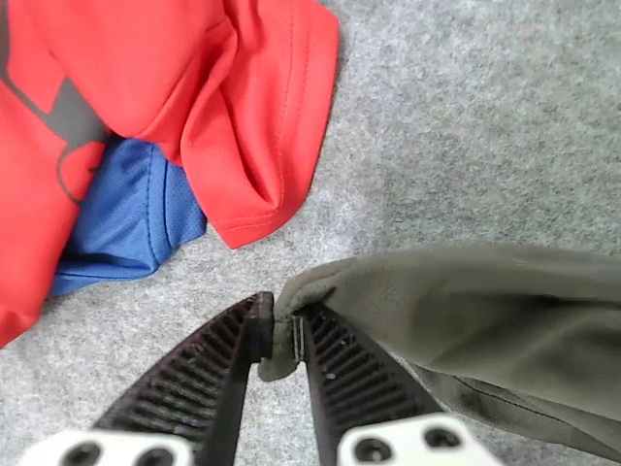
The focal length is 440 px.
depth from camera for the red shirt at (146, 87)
About 14.1 cm
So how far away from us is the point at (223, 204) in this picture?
About 16.1 cm
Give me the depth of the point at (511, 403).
About 17.7 cm
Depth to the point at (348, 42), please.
About 16.4 cm
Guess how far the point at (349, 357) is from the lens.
About 9.7 cm
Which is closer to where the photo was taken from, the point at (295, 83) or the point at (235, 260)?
The point at (295, 83)
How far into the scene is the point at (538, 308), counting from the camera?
About 15.4 cm
